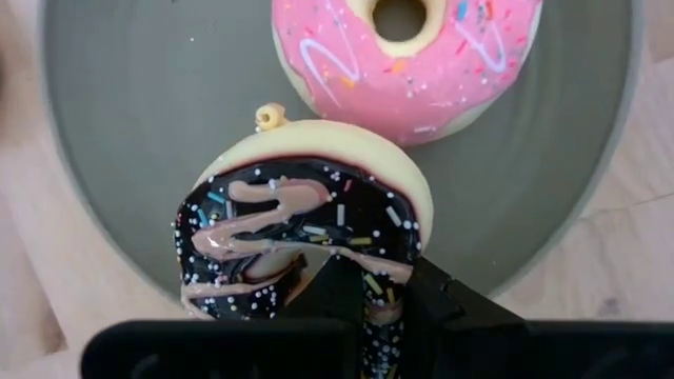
(1) distance from camera to the spot at [83, 120]? Tell me briefly.
Solution: 6.0 inches.
(2) At what distance from the camera does the pink donut located at [405, 53] appear? Tell me briefly.
Solution: It's 3.7 inches away.
(3) depth from camera for the brown donut located at [306, 225]
Tell me briefly.
Solution: It's about 3.2 inches away.
(4) closest to cam between the spot at [336, 325] and the grey plate located at [127, 138]? Tell me briefly.
Solution: the spot at [336, 325]
(5) Next: the spot at [152, 356] or the spot at [320, 216], which is closer to the camera? Tell me briefly.
Solution: the spot at [152, 356]
(6) Can you tell if the spot at [184, 216] is more than 1.9 inches away from the camera?
Solution: yes
